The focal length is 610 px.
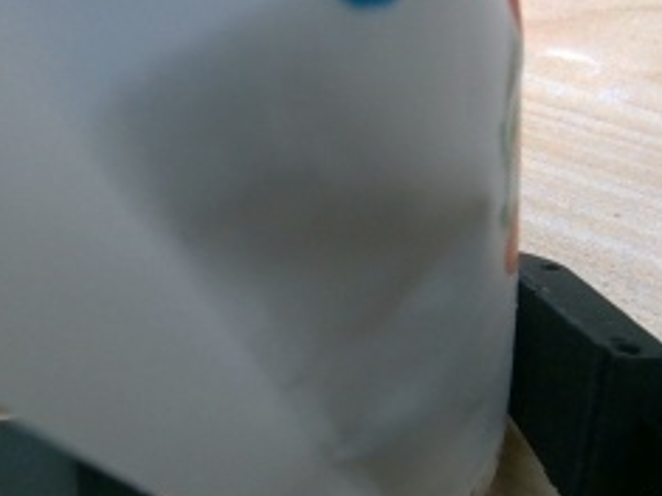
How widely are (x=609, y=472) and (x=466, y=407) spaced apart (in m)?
0.018

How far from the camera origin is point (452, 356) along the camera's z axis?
2.97 inches

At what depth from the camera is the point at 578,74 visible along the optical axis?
0.156 meters

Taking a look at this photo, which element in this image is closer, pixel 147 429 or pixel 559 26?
pixel 147 429

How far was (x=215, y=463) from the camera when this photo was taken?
0.212 ft

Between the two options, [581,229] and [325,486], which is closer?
[325,486]

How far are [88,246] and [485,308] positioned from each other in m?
0.049

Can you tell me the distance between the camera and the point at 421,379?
7.4cm

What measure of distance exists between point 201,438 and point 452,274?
0.033 metres

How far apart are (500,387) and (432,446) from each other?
0.046 ft

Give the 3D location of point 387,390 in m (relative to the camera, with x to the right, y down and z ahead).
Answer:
(0.006, 0.017, 0.072)

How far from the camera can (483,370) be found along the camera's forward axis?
81mm

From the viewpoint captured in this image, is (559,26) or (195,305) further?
(559,26)

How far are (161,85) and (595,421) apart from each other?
0.061m

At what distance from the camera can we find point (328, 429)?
7.0 centimetres

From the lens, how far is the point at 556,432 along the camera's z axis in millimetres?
80

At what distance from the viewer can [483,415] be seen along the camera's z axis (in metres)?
0.084

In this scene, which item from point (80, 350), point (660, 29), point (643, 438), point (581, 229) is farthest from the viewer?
point (660, 29)

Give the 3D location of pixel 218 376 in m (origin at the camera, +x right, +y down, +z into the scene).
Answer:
(-0.011, 0.012, 0.059)

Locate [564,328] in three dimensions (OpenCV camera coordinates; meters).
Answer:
(0.029, 0.010, 0.079)

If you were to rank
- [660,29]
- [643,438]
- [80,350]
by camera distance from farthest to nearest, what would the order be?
[660,29] > [643,438] > [80,350]

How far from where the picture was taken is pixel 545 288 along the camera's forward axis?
8.6 centimetres
